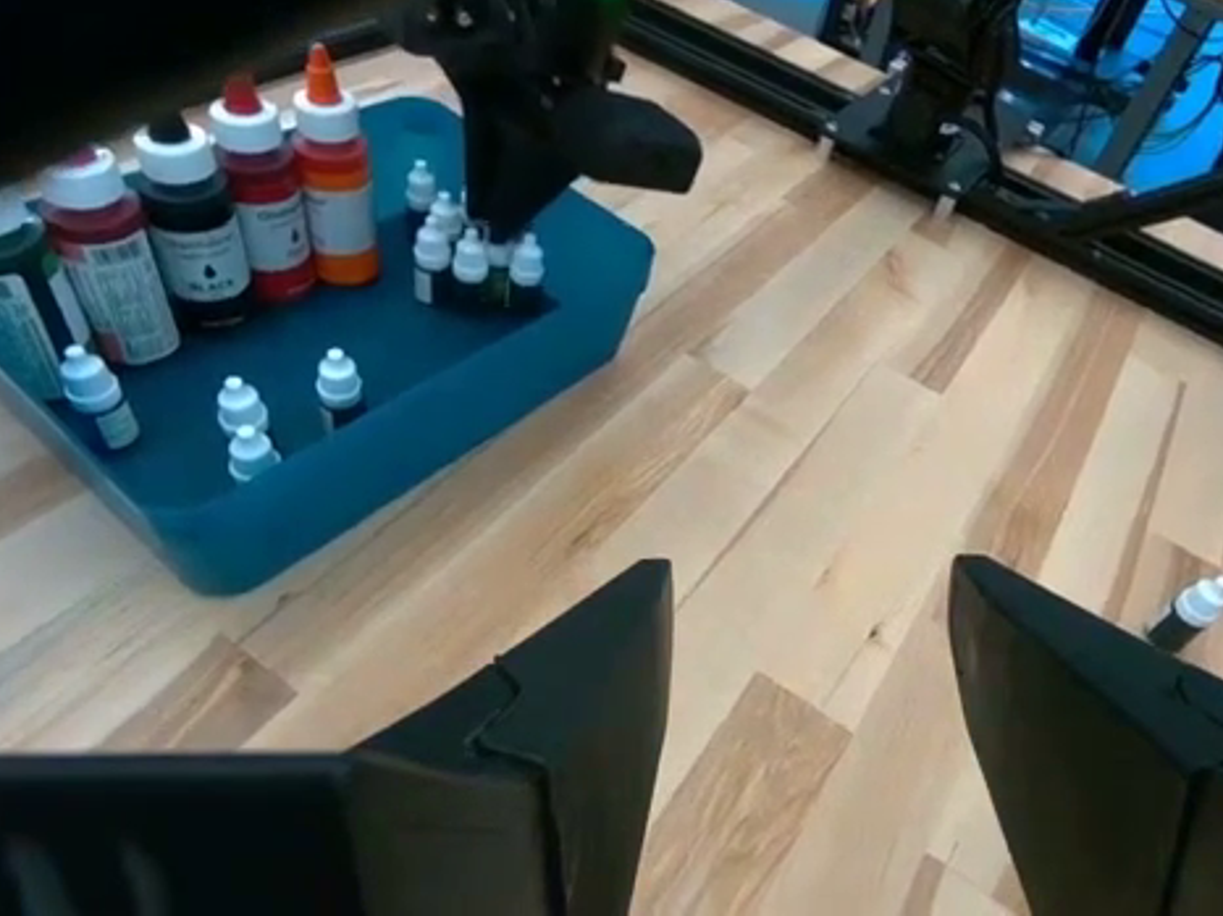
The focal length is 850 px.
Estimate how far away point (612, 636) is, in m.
0.081
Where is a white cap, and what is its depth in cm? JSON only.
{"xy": [85, 185], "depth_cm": 32.4}
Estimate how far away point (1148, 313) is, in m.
0.634
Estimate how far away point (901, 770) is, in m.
0.343
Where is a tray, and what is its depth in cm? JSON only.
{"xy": [463, 374], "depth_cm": 35.7}
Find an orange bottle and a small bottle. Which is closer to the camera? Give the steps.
Orange bottle: at (329, 145), depth ≈ 40.0 cm
Small bottle: at (95, 400), depth ≈ 33.5 cm
Comparison: 33.5 < 40.0
Closer: small bottle
